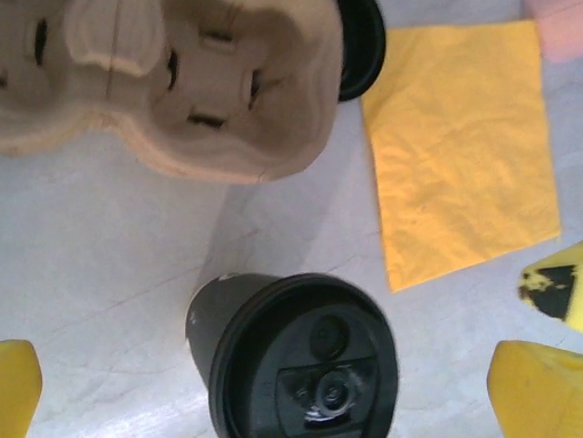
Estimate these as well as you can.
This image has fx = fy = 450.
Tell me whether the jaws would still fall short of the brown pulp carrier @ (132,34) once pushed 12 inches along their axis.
No
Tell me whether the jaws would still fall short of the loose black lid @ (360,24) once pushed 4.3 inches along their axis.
Yes
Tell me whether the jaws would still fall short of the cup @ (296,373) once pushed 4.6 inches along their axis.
No
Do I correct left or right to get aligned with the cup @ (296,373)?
Hmm, right.
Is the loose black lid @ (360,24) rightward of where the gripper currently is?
Yes
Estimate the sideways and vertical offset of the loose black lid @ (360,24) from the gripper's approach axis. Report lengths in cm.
To center the loose black lid @ (360,24) on the tool axis, the gripper moves 7.1 centimeters to the right and 4.2 centimeters up.
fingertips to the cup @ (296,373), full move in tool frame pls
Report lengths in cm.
In the end effector's own frame, reaching the cup @ (296,373) takes a move of 1.3 centimeters to the right, 6.6 centimeters down and 5.9 centimeters forward.
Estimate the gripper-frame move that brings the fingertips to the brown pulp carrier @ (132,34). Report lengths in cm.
Move the gripper 5.3 centimeters to the left, 5.2 centimeters up and 12.3 centimeters forward.
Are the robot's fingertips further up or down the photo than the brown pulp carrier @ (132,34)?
The robot's fingertips are further down in the photo.
